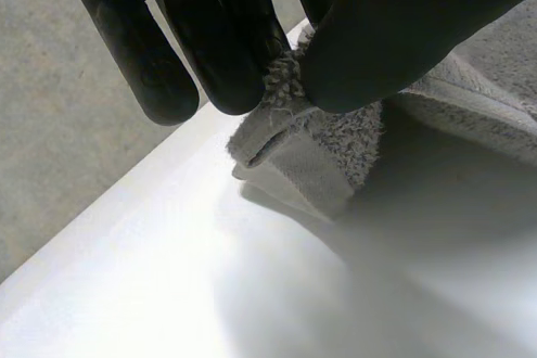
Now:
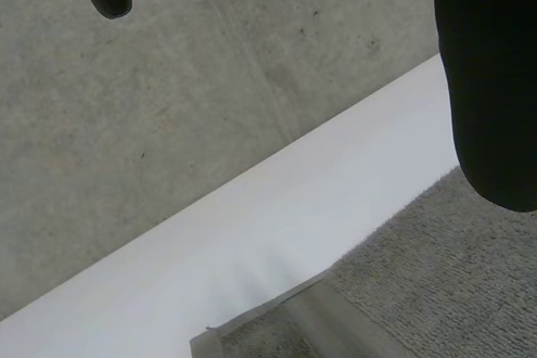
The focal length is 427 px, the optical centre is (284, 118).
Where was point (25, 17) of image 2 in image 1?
out of view
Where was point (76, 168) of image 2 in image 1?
[68, 105]
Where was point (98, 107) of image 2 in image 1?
[75, 44]
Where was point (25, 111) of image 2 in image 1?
[5, 57]
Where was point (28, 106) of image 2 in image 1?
[7, 52]
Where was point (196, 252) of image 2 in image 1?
[199, 152]
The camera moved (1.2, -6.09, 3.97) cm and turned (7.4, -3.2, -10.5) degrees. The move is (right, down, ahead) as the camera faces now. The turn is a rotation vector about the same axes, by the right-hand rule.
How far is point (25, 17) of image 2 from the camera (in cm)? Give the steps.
Match in image 1: out of view, so can't triangulate
Estimated depth ≈ 54.8 cm
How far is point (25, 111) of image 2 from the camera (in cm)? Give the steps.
Match in image 1: (5, 57)
Lens distortion: small
Corrected for the turn = (5, 57) rotated by (-7.4, 3.2, 10.5) degrees = (52, 68)
Parallax in y = 68 - 111 = -43 px
Pixels from centre = 68 - 118 = -50 px
Depth = (focal length · move down - pixels from centre · move ahead) / parallax = (427 · (-6.09) - (-50) · 3.97) / (-43) = (-2600.43 - (-198.5)) / (-43) = -2401.93 / (-43) = 55.9 cm
